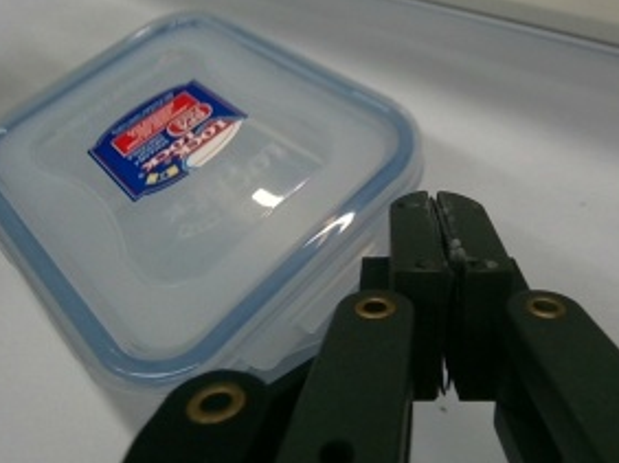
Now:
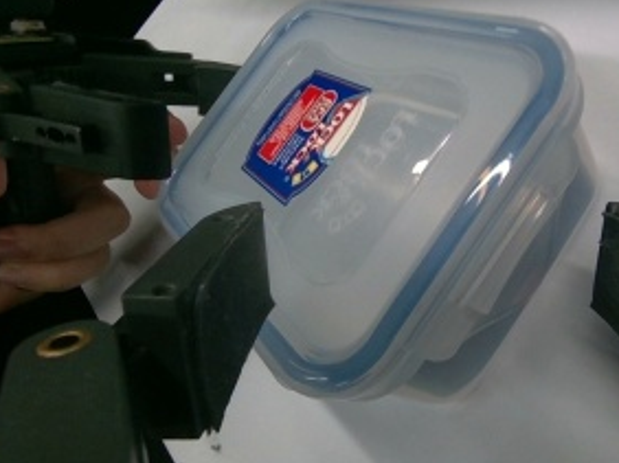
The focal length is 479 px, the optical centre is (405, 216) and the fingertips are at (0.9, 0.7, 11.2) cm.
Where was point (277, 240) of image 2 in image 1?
[118, 233]
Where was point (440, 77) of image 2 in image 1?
[312, 125]
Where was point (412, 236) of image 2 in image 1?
[259, 258]
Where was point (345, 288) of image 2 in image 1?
[183, 292]
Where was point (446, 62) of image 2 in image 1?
[318, 114]
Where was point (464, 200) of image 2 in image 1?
[308, 239]
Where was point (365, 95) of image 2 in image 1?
[240, 119]
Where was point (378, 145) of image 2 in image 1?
[244, 168]
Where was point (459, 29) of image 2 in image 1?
[335, 90]
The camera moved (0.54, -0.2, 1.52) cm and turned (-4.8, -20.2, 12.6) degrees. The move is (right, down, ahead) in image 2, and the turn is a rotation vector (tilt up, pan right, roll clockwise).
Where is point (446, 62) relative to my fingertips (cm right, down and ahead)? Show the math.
Match in image 1: (318, 114)
Lens distortion: small
With the camera's turn undone = (318, 114) rotated by (4.8, 20.2, -12.6) degrees = (462, 75)
Disparity in x = 462 − 446 = 16 px
Pixels from centre = 462 − 405 = 57 px
Depth = (focal length × move right − pixels from centre × move ahead) / disparity = (479 × 0.54 − 57 × 1.52) / 16 = (258.66 − 86.64) / 16 = 172.02 / 16 = 10.8 cm
Right of the camera = (x − centre x) × depth / focal length = (446 − 405) × 10.8 / 479 = 0.9 cm
Down from the camera = (y − centre y) × depth / focal length = (62 − 216) × 10.8 / 479 = -3.5 cm
From the fingertips = (right, down, depth) − fingertips = (0.9, -3.5, 10.8) − (0.9, 0.7, 11.2) = (0.0, -4.2, -0.4) cm
Between the fingers? no
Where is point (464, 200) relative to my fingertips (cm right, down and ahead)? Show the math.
Match in image 1: (308, 239)
Lens distortion: small
With the camera's turn undone = (308, 239) rotated by (4.8, 20.2, -12.6) degrees = (480, 201)
Disparity in x = 480 − 464 = 16 px
Pixels from centre = 480 − 405 = 75 px
Depth = (focal length × move right − pixels from centre × move ahead) / disparity = (479 × 0.54 − 75 × 1.52) / 16 = (258.66 − 114) / 16 = 144.66 / 16 = 9.0 cm
Right of the camera = (x − centre x) × depth / focal length = (464 − 405) × 9.0 / 479 = 1.1 cm
Down from the camera = (y − centre y) × depth / focal length = (200 − 216) × 9.0 / 479 = -0.3 cm
From the fingertips = (right, down, depth) − fingertips = (1.1, -0.3, 9.0) − (0.9, 0.7, 11.2) = (0.2, -1.0, -2.2) cm
Between the fingers? maybe
